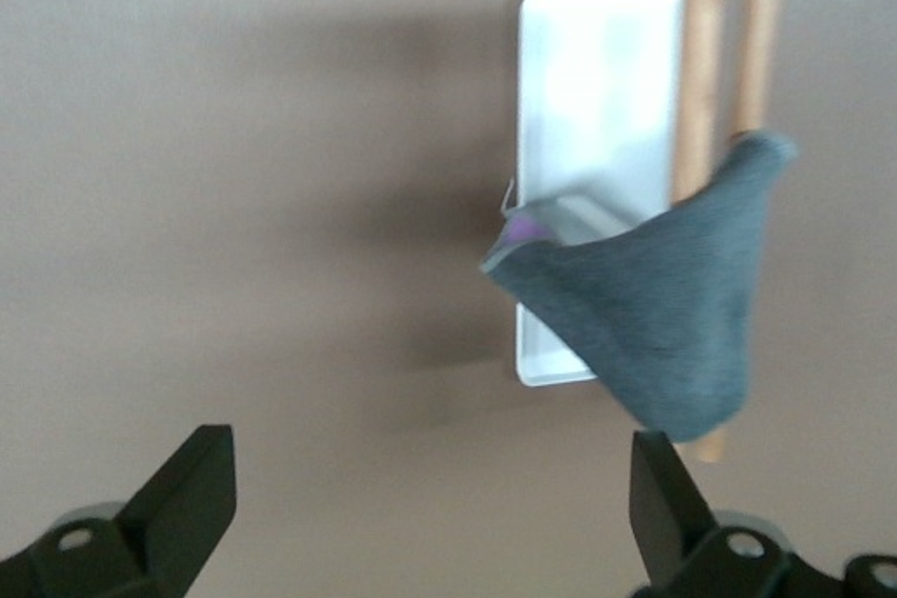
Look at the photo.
Question: gripper-frame offset to the small dark grey towel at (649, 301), in cm? Reply in plain English.
Answer: Seen from the gripper's frame, the fingertips reach the small dark grey towel by moving 8.2 centimetres right, 1.5 centimetres up and 12.2 centimetres forward.

